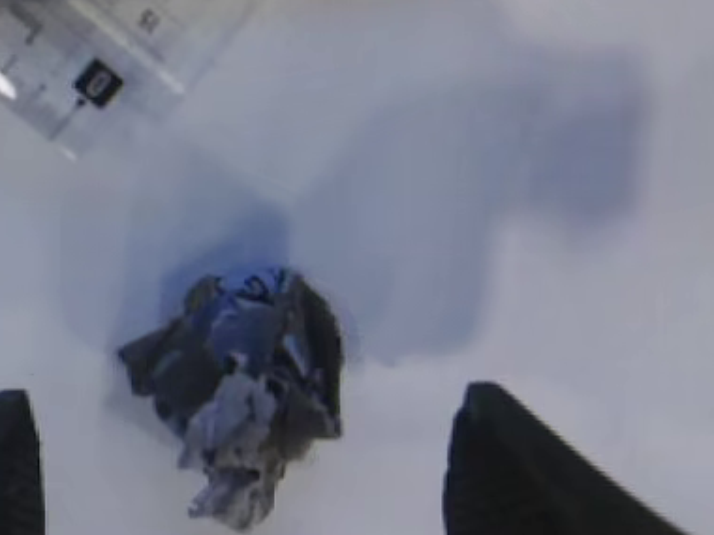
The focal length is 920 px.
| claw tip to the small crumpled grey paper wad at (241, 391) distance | 0.3 cm |
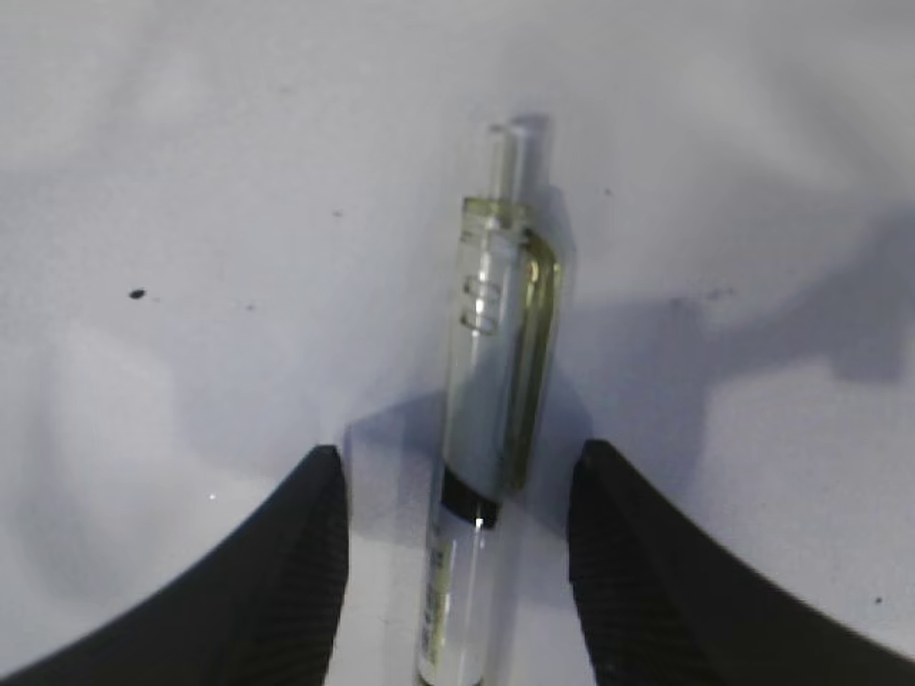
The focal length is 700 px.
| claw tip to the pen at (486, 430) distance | 1.4 cm |
